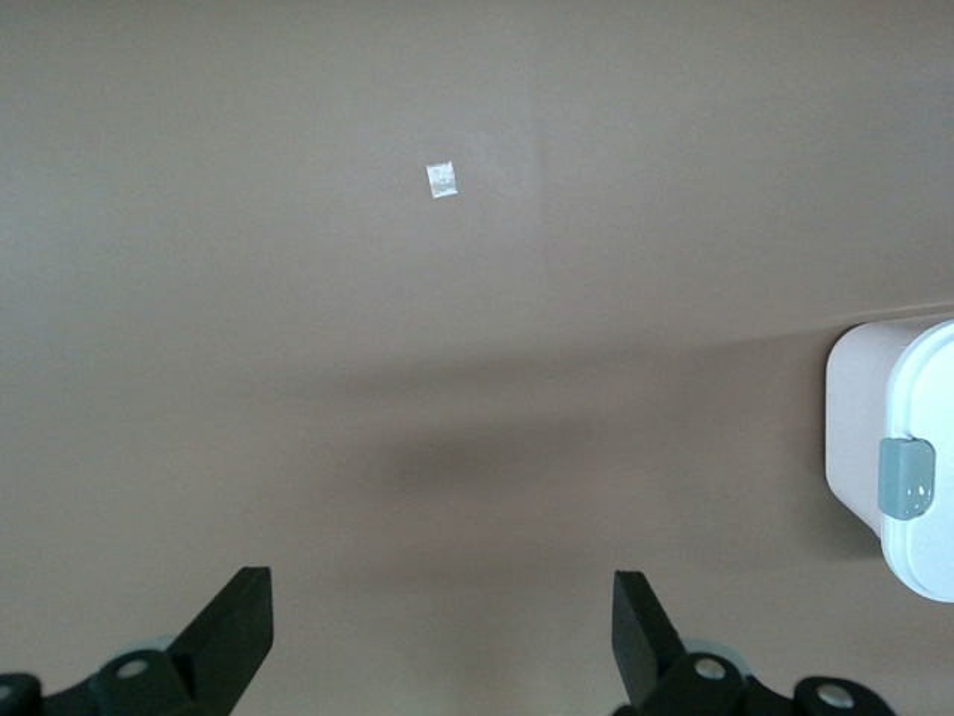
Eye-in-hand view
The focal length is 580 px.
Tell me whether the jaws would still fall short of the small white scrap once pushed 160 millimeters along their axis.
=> Yep.
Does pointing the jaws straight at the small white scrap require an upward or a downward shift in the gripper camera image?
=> Up.
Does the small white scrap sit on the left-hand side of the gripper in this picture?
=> Yep.
